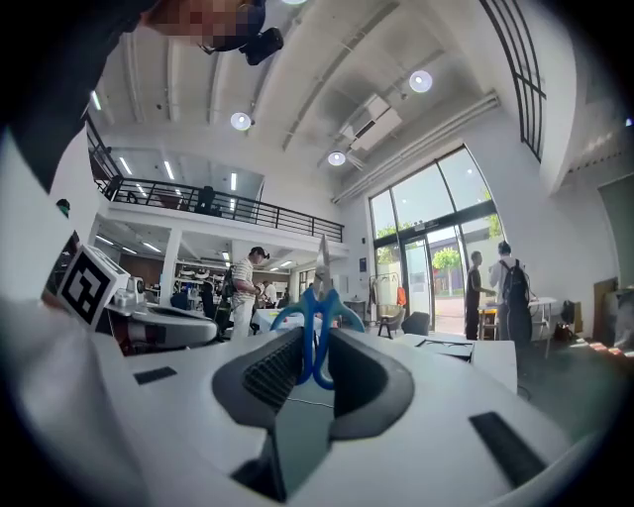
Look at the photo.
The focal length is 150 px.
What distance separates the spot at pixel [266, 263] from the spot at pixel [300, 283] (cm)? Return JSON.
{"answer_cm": 175}

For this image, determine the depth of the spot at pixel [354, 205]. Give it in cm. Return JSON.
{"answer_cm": 575}

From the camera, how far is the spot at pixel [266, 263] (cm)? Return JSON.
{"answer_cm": 638}

